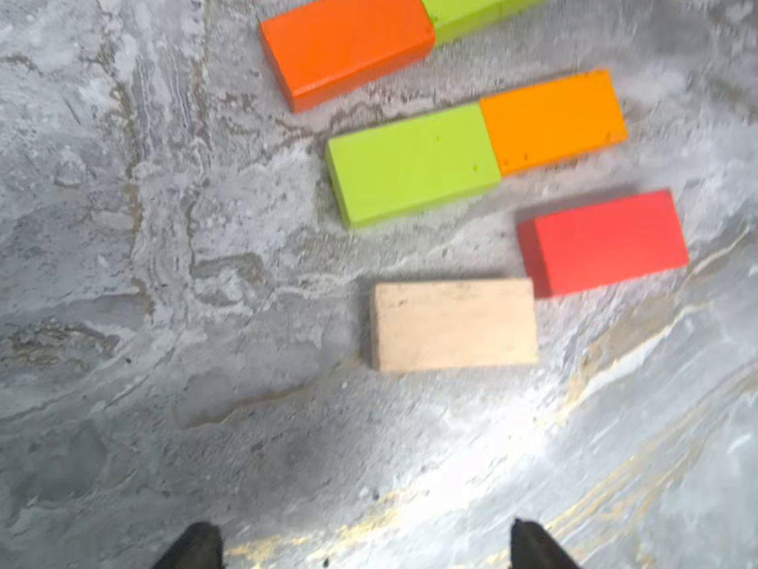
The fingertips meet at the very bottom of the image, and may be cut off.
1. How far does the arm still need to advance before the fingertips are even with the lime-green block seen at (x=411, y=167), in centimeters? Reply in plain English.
The fingertips would come level with the lime-green block seen at (x=411, y=167) after a forward move of 10.3 centimeters.
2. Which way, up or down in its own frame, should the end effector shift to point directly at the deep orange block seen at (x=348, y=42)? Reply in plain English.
In the gripper's own frame, the vertical direction toward the deep orange block seen at (x=348, y=42) is up.
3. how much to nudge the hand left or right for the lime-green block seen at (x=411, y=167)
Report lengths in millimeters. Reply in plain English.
The left-right offset of the lime-green block seen at (x=411, y=167) with respect to the end effector is 16 millimeters to the right.
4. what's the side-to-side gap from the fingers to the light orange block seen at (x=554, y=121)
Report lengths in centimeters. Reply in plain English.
The side offset from the fingertips to the light orange block seen at (x=554, y=121) works out to 7.2 centimeters to the right.
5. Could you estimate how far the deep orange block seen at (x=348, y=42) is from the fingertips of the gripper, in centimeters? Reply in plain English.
From the end effector fingertips to the deep orange block seen at (x=348, y=42) it is 15.5 centimeters.
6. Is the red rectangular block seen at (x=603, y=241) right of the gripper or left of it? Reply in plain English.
From the hand's current position, the red rectangular block seen at (x=603, y=241) is to the right.
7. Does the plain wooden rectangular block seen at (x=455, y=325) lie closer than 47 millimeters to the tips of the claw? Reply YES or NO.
NO
